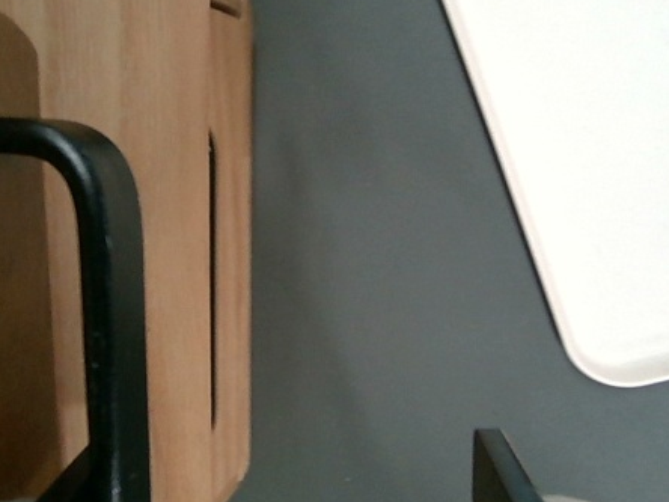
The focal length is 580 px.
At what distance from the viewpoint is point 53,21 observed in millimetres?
153

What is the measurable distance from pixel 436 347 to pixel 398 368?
0.031 metres

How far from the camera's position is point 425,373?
0.394m

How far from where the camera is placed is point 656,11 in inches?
12.45

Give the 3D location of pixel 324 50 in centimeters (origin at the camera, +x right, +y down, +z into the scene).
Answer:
(-0.6, -12.9, 37.0)

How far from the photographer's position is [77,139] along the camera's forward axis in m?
0.122

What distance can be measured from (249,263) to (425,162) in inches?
5.61

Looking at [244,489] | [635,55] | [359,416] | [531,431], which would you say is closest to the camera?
[635,55]

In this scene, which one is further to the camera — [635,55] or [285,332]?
[285,332]

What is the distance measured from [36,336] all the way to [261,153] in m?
0.263

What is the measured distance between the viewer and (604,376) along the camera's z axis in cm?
36.3

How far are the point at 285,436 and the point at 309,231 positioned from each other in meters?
0.157

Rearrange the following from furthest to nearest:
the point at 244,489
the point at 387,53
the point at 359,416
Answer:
1. the point at 244,489
2. the point at 359,416
3. the point at 387,53

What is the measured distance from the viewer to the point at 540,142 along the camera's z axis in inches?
13.60

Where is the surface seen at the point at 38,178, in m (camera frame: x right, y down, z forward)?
(-0.076, -0.019, 0.148)

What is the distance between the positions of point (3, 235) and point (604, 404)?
1.159 feet

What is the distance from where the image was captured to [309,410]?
42.3 centimetres

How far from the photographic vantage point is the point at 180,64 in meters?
0.219

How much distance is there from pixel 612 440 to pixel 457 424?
0.097 m

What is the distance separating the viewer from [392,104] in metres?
0.365

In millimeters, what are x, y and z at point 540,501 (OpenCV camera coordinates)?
(38, 46, 108)

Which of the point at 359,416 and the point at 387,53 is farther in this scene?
the point at 359,416
